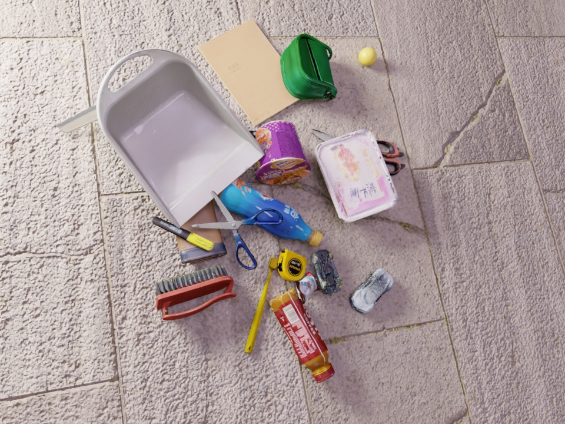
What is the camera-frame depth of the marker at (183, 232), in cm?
99.4
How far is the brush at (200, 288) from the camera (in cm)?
98.1
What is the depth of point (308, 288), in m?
1.02
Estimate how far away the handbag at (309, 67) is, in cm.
116.2
